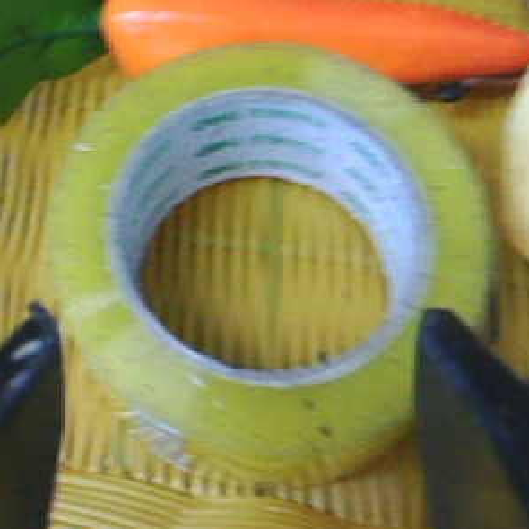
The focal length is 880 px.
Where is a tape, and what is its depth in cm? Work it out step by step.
Location: (280, 110)
Endpoints: (134, 82), (410, 421)
Apparent size = √((410 − 134)² + (421 − 82)²) = 437 px
Actual size ≈ 11.5 cm
Depth = focal length × actual size ÷ apparent size = 880 × 11.5 ÷ 437 = 23.2 cm
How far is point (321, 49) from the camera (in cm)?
25.6
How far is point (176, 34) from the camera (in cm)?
27.3
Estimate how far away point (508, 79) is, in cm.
29.3
